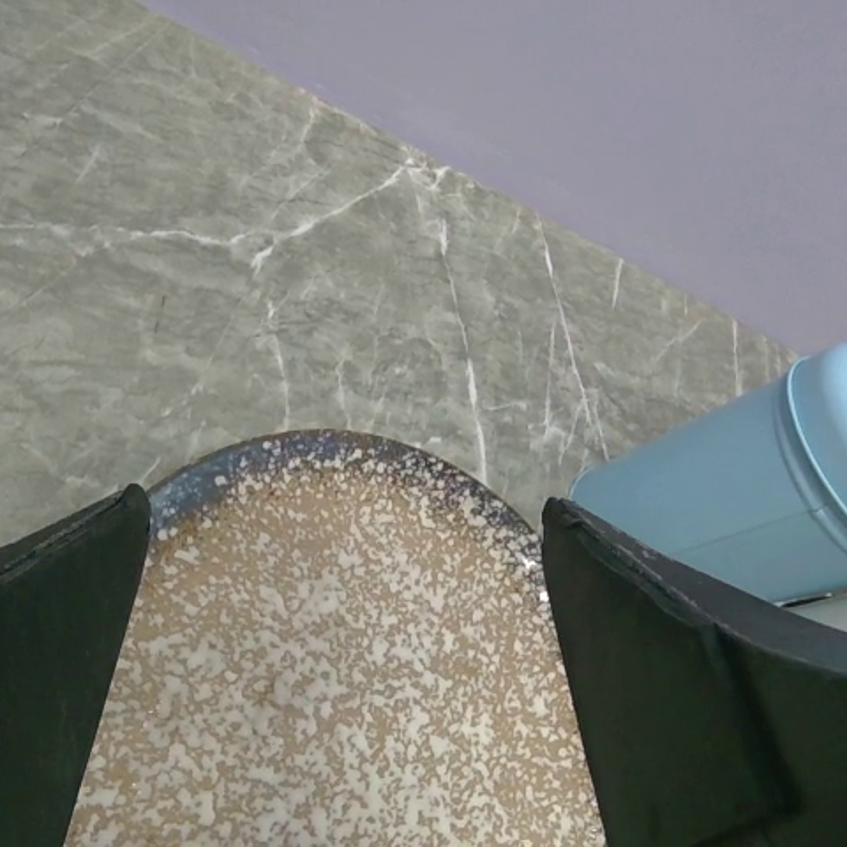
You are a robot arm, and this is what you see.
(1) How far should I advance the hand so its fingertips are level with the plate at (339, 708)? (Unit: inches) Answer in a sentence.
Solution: The plate at (339, 708) is 0.4 inches ahead.
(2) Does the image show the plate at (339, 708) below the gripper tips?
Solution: Yes.
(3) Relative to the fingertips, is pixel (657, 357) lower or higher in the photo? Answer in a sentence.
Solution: Pixel (657, 357) is higher in the photo.
